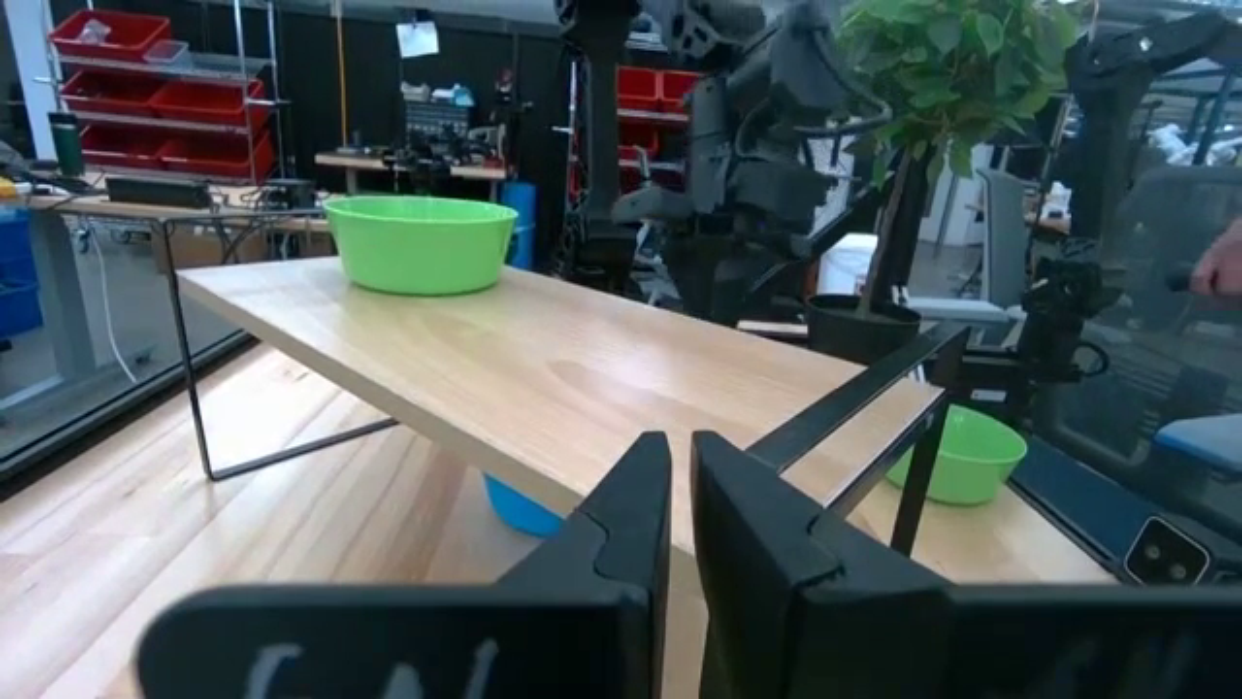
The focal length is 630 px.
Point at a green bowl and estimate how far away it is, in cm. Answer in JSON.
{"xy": [420, 243], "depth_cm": 36.2}
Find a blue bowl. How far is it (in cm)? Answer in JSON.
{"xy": [528, 523], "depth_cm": 43.4}
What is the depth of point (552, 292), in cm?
41.6
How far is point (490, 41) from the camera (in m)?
3.77
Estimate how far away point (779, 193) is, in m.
0.46
